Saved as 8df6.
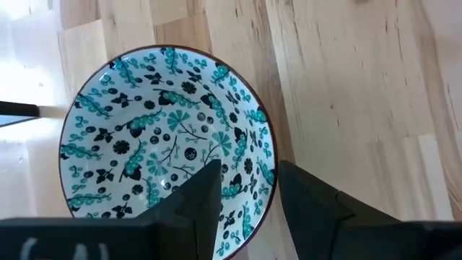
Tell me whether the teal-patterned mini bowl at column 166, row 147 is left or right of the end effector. Left.
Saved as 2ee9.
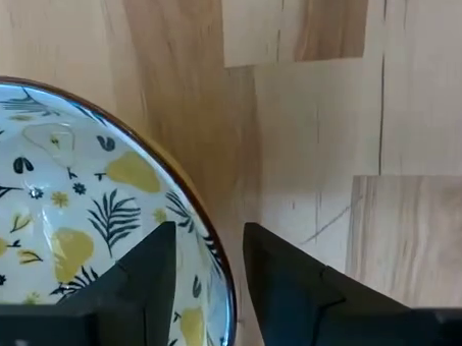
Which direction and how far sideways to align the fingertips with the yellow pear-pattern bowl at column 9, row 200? 8.2 centimetres left.
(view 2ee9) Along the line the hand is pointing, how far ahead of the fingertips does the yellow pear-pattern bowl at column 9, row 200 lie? Approximately 2.8 centimetres.
